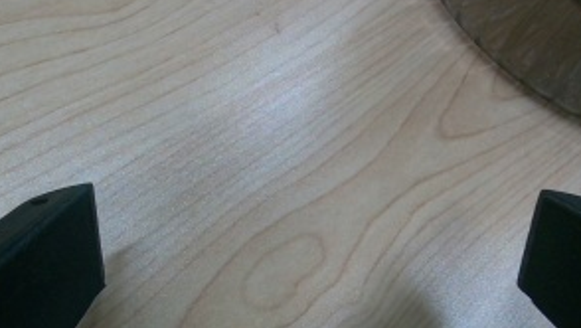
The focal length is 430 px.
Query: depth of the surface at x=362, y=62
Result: 14.3 cm
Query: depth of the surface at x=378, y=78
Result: 14.1 cm
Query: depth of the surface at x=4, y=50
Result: 11.9 cm
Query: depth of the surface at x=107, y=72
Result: 12.3 cm
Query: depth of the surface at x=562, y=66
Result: 13.7 cm
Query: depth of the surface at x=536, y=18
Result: 13.3 cm
